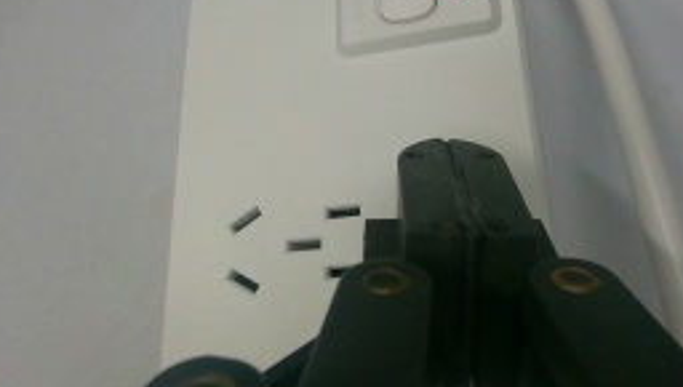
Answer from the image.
[request] Q: distance between the strip at (334, 169) and the point at (350, 233)?
[reply] 15 mm.
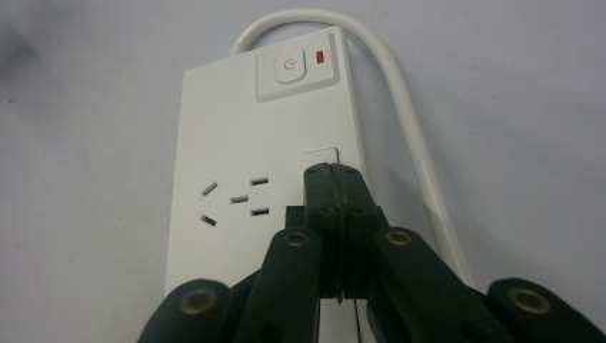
[request] Q: distance between the power button at (289, 69) and the small red light at (320, 56)?
[reply] 15 mm.
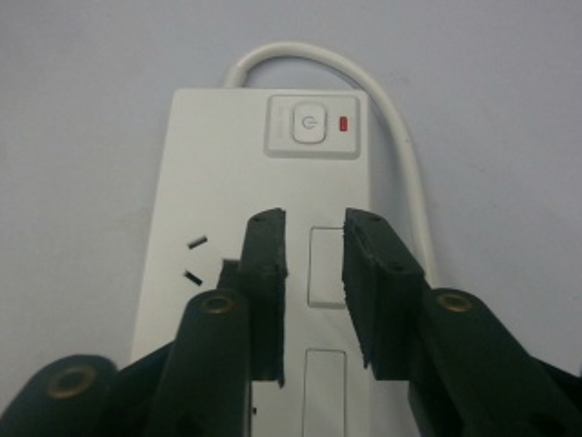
[request] Q: distance between the power button at (310, 126) and the point at (155, 115)?
[reply] 84 mm.
